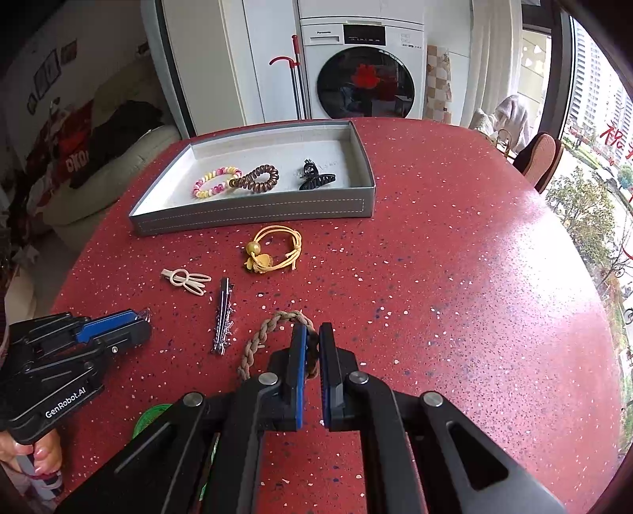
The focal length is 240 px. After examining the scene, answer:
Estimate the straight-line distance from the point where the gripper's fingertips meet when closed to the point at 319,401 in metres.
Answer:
0.049

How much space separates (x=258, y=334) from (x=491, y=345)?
17.3cm

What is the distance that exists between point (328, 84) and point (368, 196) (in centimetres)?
111.8

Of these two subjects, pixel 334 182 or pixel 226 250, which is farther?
pixel 334 182

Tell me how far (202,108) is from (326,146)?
2.877 ft

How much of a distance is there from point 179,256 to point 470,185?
37.7 centimetres

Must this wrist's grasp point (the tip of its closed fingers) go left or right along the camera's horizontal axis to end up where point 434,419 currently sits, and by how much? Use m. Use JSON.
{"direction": "right", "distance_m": 0.033}

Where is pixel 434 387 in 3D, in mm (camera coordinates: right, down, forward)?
(84, 79, 135)

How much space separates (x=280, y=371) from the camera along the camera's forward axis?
8.0cm

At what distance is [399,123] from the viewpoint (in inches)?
16.14

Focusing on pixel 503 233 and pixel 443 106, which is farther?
pixel 443 106

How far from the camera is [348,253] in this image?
8.35 inches

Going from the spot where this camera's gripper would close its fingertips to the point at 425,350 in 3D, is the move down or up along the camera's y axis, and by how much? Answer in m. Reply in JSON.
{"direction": "down", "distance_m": 0.020}

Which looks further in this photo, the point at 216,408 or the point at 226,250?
the point at 226,250

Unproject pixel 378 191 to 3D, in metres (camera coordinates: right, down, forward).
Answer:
(0.080, -0.092, 0.266)

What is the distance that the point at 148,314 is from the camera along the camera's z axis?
0.190m

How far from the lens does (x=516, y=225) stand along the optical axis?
8.42 inches

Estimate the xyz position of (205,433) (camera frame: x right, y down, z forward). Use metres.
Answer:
(-0.030, 0.048, 0.054)

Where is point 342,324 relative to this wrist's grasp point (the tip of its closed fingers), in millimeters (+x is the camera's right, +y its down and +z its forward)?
(22, 3, 43)

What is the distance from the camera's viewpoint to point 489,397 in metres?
0.120

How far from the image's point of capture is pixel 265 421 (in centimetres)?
6.0

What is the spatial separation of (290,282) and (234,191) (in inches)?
6.40

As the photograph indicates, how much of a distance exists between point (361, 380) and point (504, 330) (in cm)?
16.2

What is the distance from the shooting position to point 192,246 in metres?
0.240

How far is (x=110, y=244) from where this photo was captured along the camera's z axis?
0.274 metres

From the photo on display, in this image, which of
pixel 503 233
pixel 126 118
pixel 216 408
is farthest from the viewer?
pixel 126 118

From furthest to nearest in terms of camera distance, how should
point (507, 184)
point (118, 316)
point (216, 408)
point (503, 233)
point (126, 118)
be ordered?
point (126, 118) > point (507, 184) > point (503, 233) > point (118, 316) > point (216, 408)
